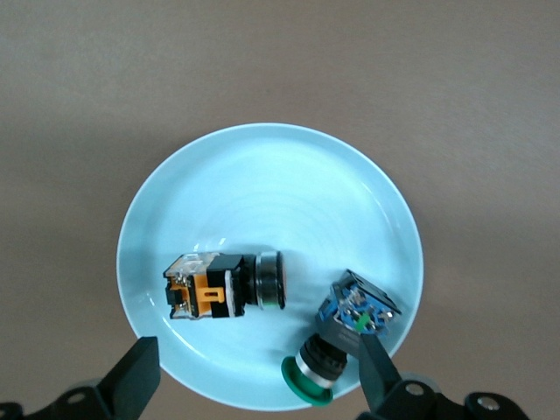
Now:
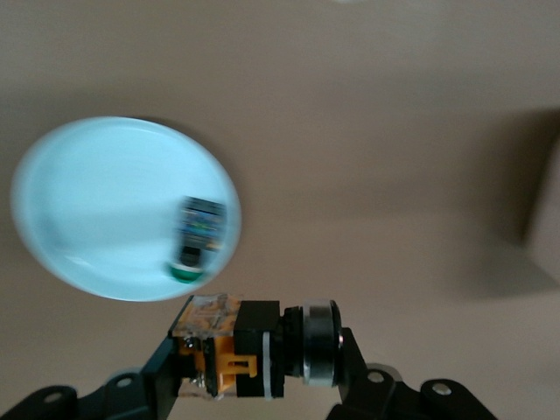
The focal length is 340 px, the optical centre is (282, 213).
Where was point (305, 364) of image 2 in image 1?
moved
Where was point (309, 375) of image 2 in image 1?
moved
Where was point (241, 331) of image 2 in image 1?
moved
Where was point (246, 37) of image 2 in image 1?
[513, 77]
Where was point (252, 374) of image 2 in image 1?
moved
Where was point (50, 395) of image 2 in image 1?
on the gripper
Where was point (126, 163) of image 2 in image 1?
[284, 197]
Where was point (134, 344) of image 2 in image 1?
out of view
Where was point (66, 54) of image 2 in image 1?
[272, 37]
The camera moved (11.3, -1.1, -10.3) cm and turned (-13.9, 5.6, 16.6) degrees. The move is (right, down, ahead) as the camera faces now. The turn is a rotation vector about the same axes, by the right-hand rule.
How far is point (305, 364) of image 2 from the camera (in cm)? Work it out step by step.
Same point in image 1: it moved, so can't triangulate
Estimated depth ≈ 13.2 cm
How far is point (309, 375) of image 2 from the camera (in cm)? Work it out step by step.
Same point in image 1: it moved, so can't triangulate
Estimated depth ≈ 13.3 cm
